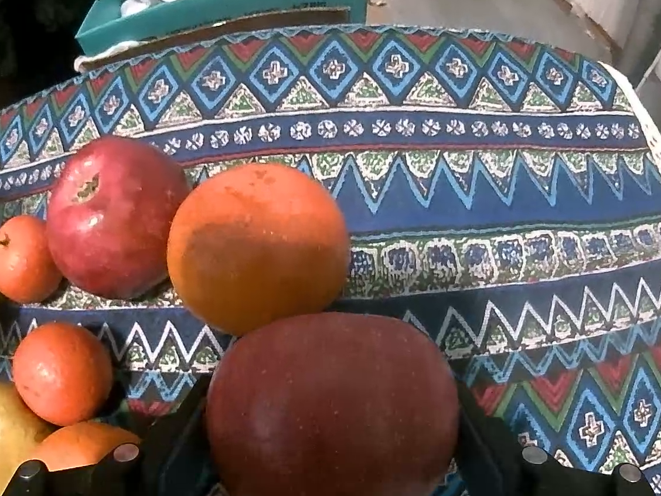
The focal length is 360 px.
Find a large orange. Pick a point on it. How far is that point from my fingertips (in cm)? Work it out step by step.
Where the fingertips would meet: at (332, 389), depth ~ 12.9 cm
Large orange: at (258, 247), depth ~ 10.8 cm
Ahead = object depth - fingertip depth = 10.8 - 12.9 = -2.1 cm
Right of the fingertips ~ -2.3 cm
Down from the fingertips ~ -4.9 cm
Distance = sqrt(ahead**2 + right**2 + down**2) = sqrt((-2.1)**2 + (-2.3)**2 + (-4.9)**2) = 5.8 cm
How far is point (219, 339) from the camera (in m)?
0.151
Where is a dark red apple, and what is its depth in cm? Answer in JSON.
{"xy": [333, 426], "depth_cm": 7.2}
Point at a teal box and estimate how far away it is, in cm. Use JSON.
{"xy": [228, 10], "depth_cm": 29.8}
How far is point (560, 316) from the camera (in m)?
0.141
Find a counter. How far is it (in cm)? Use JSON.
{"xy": [550, 191], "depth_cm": 16.2}
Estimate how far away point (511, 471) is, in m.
0.065
